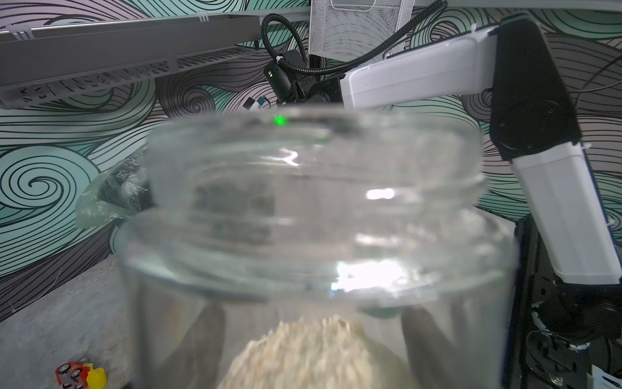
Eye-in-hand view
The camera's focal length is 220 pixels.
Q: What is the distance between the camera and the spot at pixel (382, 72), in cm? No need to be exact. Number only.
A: 28
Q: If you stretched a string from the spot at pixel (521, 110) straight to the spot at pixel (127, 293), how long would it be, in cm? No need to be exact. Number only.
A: 62
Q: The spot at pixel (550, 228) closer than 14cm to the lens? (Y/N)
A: N
